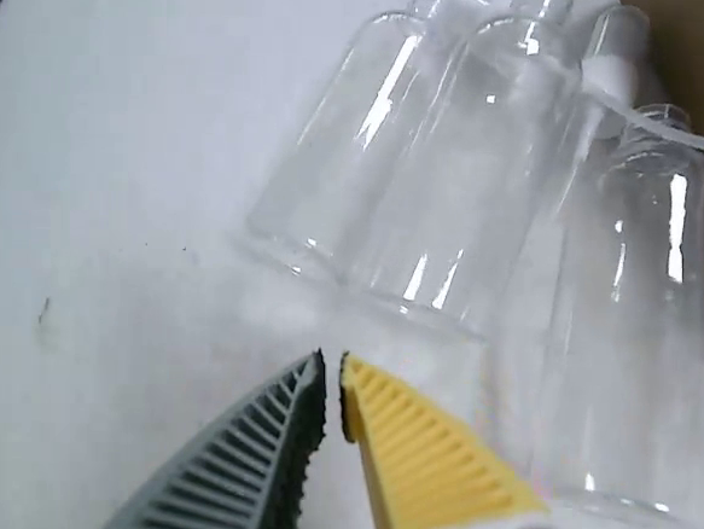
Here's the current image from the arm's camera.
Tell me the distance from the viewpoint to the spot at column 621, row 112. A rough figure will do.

19 centimetres.

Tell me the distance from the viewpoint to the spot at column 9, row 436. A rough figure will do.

21 centimetres.

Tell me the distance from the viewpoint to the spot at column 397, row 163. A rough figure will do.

21 centimetres.

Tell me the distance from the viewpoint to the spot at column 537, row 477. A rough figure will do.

16 centimetres.

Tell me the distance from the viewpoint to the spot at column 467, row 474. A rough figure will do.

9 centimetres.

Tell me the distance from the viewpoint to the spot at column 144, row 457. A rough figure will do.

19 centimetres.

